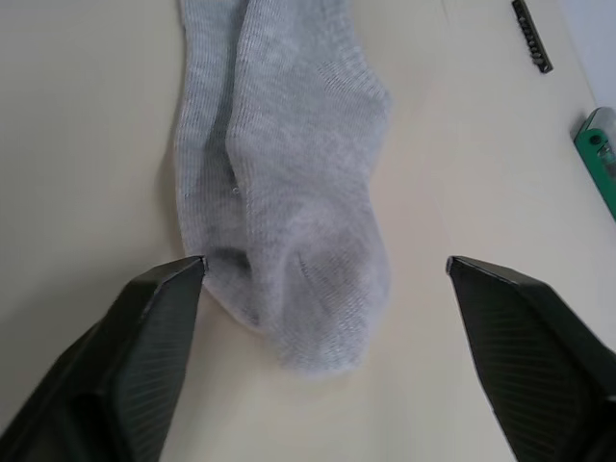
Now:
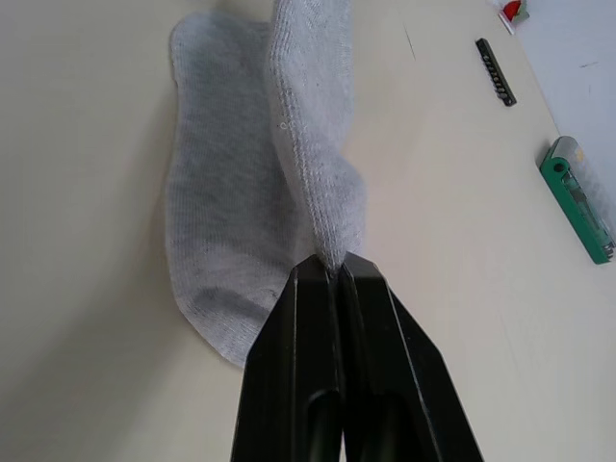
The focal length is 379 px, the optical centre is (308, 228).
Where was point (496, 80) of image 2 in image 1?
[531, 44]
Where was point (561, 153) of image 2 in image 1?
[598, 125]
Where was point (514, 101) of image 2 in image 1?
[550, 67]
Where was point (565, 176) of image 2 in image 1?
[601, 149]
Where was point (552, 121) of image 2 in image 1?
[589, 90]
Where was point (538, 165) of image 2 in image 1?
[572, 136]
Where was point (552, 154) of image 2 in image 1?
[589, 126]
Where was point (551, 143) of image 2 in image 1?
[587, 115]
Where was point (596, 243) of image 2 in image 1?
out of view
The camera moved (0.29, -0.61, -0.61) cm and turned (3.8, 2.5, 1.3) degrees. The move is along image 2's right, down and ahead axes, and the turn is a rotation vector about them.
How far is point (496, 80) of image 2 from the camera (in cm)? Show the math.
Match in image 1: (531, 44)
Lens distortion: small
With the camera's turn undone = (531, 44) rotated by (-3.8, -2.5, -1.3) degrees = (500, 73)
Parallax in y = 73 − 80 = -7 px, too small to triangulate
Depth by eye ≈ 47.1 cm
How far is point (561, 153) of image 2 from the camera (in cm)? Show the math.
Match in image 1: (598, 125)
Lens distortion: small
With the camera's turn undone = (598, 125) rotated by (-3.8, -2.5, -1.3) degrees = (566, 148)
Parallax in x = 566 − 561 = 5 px, too small to triangulate
Depth by eye ≈ 44.9 cm
